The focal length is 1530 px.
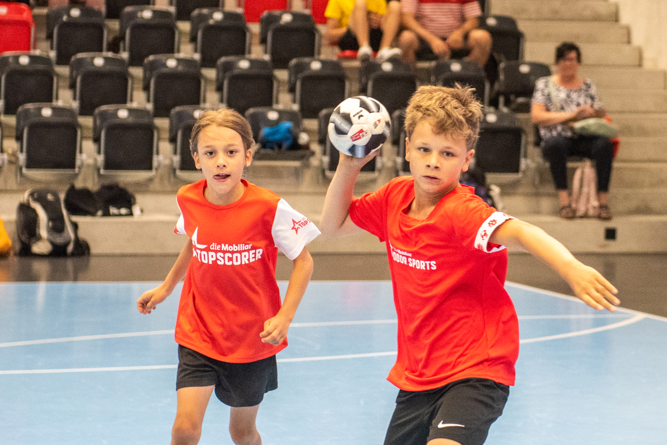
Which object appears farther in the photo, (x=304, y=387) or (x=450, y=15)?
(x=450, y=15)

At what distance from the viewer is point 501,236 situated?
12.5 ft

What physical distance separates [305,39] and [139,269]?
6796mm

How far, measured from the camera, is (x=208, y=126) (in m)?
5.12

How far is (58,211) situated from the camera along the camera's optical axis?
15695 mm

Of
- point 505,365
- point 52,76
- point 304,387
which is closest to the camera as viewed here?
point 505,365

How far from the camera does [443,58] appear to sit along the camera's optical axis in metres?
20.0

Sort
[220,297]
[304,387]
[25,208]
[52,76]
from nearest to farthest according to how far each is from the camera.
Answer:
[220,297]
[304,387]
[25,208]
[52,76]

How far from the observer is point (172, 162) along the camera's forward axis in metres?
17.7

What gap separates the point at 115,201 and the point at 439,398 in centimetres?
1301

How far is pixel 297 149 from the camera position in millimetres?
17316

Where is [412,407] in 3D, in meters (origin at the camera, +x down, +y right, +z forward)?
(0.52, 0.22, 4.27)

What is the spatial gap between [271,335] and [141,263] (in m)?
10.7

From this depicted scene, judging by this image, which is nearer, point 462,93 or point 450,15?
point 462,93

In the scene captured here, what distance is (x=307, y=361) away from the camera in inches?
334

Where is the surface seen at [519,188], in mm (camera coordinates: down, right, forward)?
(-422, 2325, 19098)

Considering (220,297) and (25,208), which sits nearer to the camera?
(220,297)

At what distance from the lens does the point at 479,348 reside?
13.7 ft

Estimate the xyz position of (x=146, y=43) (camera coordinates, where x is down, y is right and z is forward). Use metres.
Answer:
(-2.37, -2.47, 20.22)

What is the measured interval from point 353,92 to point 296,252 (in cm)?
1559

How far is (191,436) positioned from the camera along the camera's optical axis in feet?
15.4

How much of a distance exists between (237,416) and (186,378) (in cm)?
35

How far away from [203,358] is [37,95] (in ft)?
45.8
